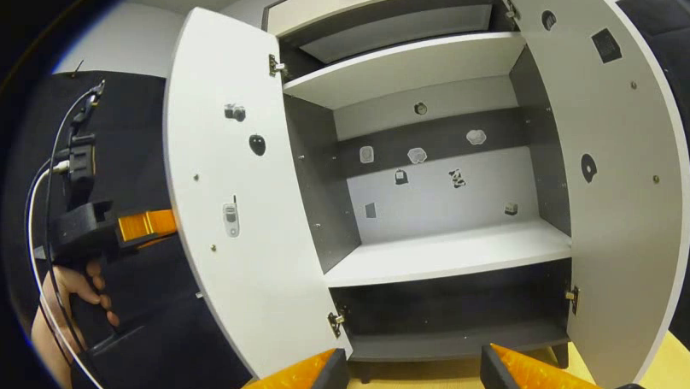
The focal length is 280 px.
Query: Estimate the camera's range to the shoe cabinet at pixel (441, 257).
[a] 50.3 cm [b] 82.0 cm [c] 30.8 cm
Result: a
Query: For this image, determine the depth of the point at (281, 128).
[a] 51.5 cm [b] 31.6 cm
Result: a
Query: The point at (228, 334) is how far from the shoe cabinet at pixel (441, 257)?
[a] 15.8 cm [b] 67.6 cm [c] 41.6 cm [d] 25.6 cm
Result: c
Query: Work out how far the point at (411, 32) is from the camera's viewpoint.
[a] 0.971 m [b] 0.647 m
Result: b
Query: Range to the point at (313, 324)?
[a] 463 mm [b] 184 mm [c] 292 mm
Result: a
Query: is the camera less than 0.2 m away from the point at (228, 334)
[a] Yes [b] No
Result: b
